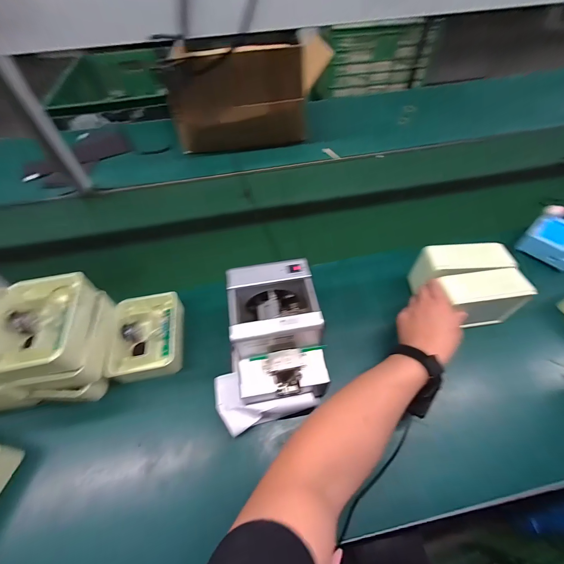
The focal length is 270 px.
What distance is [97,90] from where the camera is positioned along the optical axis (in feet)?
3.812

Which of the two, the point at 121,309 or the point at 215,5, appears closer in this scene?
the point at 215,5

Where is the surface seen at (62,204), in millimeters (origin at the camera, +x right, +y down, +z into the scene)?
(-599, -212, 742)

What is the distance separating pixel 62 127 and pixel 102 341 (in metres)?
1.043

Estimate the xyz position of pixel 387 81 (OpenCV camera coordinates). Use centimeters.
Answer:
(61.6, -117.7, 159.8)

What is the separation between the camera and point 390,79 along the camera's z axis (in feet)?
5.178

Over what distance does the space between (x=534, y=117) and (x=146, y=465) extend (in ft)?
5.166

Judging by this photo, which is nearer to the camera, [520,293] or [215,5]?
[215,5]

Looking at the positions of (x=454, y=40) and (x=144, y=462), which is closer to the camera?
(x=144, y=462)

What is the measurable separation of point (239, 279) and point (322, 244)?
1.256ft

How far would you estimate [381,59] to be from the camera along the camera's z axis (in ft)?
4.970

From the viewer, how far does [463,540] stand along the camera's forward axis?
80.4 centimetres

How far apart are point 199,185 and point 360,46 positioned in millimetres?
1276

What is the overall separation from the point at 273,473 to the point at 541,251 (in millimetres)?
673

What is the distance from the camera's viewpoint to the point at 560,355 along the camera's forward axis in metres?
0.544

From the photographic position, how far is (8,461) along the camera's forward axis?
15.54 inches

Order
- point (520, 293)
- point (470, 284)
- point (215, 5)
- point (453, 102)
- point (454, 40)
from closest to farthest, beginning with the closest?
point (215, 5) < point (520, 293) < point (470, 284) < point (453, 102) < point (454, 40)

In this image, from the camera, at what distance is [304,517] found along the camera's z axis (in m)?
0.254

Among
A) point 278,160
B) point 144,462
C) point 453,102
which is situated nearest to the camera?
point 144,462

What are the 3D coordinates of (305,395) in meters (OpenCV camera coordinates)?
(0.036, 0.175, 0.420)

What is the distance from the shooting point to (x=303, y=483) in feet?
0.885

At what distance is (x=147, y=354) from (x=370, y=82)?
6.287ft

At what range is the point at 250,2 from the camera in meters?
0.262
